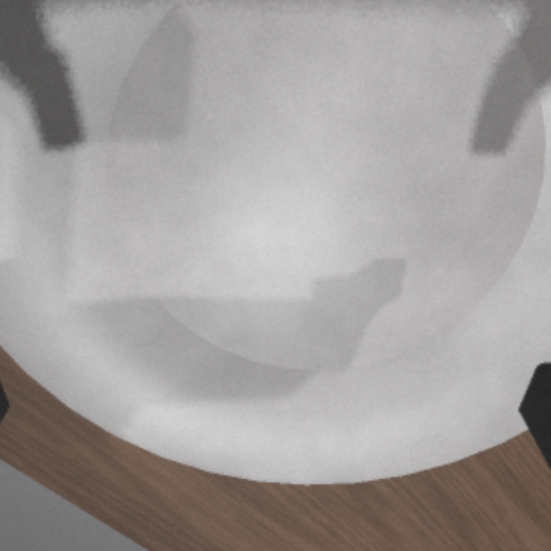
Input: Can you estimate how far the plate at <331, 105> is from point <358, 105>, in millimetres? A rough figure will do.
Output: Around 8 mm
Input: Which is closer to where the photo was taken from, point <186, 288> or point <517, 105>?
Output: Point <517, 105>
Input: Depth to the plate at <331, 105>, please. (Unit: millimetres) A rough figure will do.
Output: Around 146 mm
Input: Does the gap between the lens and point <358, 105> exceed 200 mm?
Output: No
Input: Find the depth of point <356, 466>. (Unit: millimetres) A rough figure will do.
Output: Around 202 mm
